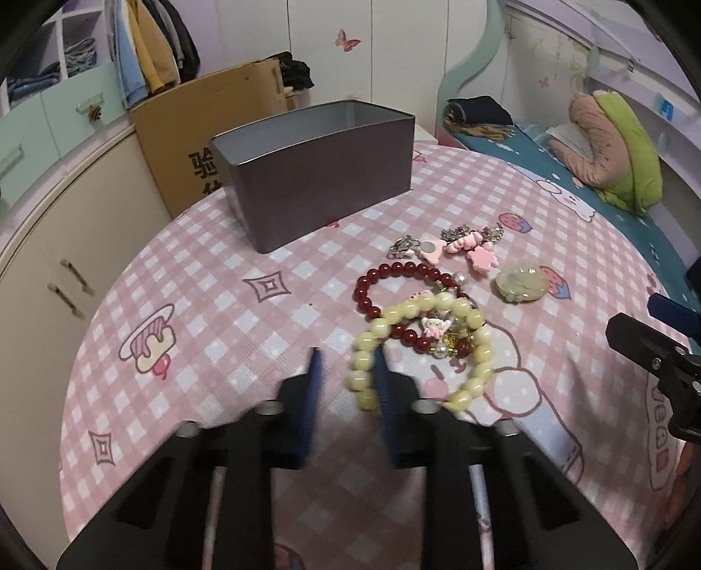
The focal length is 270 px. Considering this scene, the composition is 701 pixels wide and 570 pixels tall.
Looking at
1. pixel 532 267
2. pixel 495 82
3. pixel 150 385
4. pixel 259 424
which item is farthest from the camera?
pixel 495 82

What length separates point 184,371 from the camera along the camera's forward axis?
128 millimetres

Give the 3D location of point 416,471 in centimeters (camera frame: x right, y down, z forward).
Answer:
(3.0, 7.6, 9.5)

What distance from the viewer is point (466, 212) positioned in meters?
0.20

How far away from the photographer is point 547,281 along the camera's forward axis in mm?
149

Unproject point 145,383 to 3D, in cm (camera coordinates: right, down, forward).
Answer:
(-11.9, 5.4, 12.2)

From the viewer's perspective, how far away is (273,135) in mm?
209

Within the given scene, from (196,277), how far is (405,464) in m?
0.17

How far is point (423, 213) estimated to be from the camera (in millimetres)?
202

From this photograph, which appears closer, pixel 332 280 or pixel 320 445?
pixel 320 445

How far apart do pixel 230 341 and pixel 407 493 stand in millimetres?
118

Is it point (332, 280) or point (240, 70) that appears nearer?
point (332, 280)

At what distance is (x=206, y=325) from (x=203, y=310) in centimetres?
1.2

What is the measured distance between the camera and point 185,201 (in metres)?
0.78

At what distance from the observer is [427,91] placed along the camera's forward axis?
3.703 feet

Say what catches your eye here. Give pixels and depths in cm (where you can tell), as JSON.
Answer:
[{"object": "pale green pendant", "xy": [522, 283], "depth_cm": 14.8}, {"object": "open grey tin box", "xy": [320, 189], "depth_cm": 17.2}, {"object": "dark red bead bracelet", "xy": [394, 268]}, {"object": "pink checked tablecloth", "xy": [197, 285], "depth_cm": 16.7}, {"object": "cream-yellow bead bracelet", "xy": [476, 318]}, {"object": "cardboard box", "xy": [210, 127], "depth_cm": 60.0}]

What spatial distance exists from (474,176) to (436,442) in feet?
0.88

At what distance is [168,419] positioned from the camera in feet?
0.36
